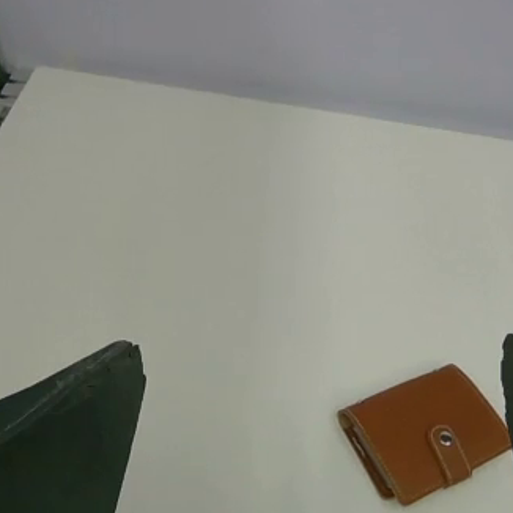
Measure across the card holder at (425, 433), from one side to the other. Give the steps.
Real size ≈ 7.8 cm
Edge pixels: (403, 384), (450, 484)
Size in the image = √((450 − 403)² + (484 − 384)²) = 110 px
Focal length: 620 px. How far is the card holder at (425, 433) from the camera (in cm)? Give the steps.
Depth = focal length × real size ÷ size in the image = 620 × 7.8 ÷ 110 = 44.0 cm
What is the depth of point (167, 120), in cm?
64.0
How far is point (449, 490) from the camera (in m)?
0.423
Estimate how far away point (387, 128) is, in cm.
70.2
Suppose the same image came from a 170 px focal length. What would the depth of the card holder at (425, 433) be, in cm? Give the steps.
Depth = focal length × real size ÷ size in the image = 170 × 7.8 ÷ 110 = 12.1 cm
